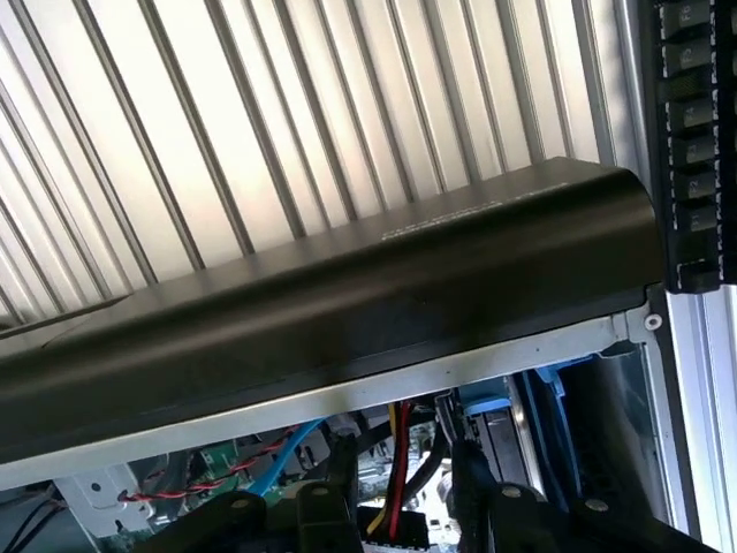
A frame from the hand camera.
the black case wall at (347, 302) → the surface at (552, 444) length: 4.6 inches.
depth to the surface at (502, 369): 5.6 inches.
estimated depth of the black case wall at (347, 302): 5.5 inches.
the surface at (552, 444) or the surface at (439, 363) in front: The surface at (439, 363).
nearer to lens (the surface at (577, 81) / the surface at (325, 349)): The surface at (325, 349).
